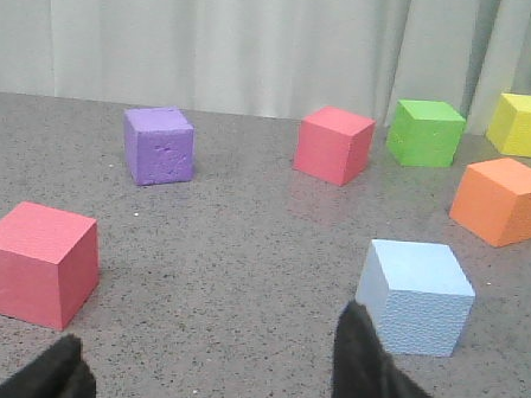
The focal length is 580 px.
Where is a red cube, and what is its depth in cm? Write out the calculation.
Location: (38, 262)
Opposite edges: (23, 320), (51, 207)
Size in the image = √((51 − 23)² + (320 − 207)²) = 116 px
Physical size ≈ 8.4 cm
Distance = focal length × physical size ÷ size in the image = 580 × 8.4 ÷ 116 = 42.0 cm
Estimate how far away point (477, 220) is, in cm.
56.7
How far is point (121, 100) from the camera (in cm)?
77.7
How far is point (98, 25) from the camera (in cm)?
72.5
